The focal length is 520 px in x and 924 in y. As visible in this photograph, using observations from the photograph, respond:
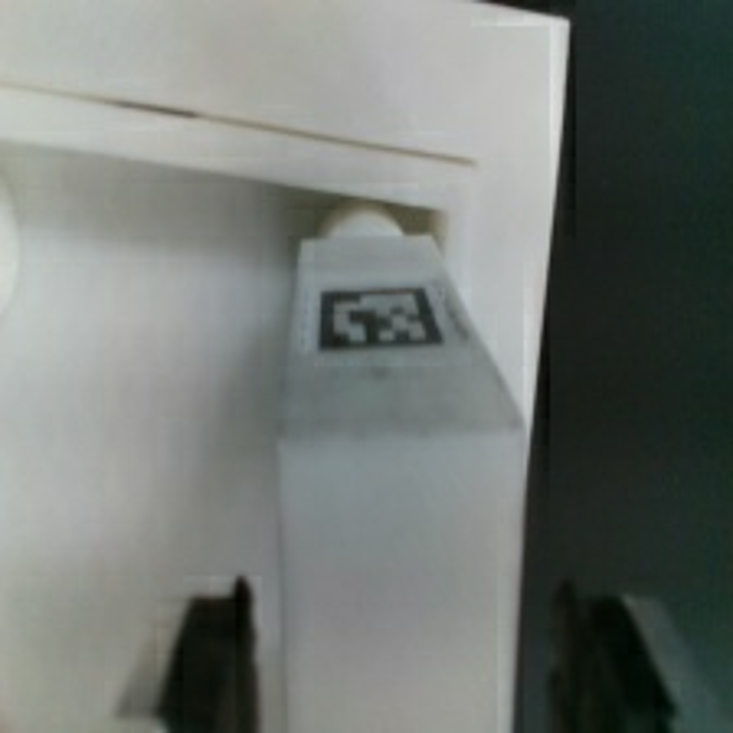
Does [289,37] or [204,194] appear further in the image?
[204,194]

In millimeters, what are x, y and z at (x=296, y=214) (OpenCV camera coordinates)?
(-23, -25, 155)

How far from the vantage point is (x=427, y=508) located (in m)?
0.070

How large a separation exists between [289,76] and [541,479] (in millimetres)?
110

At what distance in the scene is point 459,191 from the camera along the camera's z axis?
0.128 m

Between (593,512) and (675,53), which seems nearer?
(675,53)

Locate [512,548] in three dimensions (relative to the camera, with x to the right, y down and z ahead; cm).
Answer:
(2.0, 1.5, 7.2)

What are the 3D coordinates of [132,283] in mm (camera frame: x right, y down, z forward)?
(-72, -13, 155)

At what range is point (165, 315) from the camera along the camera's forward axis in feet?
0.516

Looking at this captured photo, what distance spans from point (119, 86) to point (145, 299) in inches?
1.78

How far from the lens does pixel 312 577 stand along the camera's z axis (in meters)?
0.070

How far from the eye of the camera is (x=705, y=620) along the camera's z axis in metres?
0.185

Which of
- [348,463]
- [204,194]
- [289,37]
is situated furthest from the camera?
[204,194]

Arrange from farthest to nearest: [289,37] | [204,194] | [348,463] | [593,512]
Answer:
1. [593,512]
2. [204,194]
3. [289,37]
4. [348,463]

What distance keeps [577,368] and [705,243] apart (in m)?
0.045

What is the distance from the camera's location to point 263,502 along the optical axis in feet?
0.552

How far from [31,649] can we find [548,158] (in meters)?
0.182

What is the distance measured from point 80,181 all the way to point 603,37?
0.155 meters

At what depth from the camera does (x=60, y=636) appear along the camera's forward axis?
17.1 cm

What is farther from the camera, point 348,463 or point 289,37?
point 289,37

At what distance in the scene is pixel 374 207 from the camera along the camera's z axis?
130mm

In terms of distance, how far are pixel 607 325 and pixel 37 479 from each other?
0.183 metres

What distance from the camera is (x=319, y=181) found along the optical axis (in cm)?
12.6
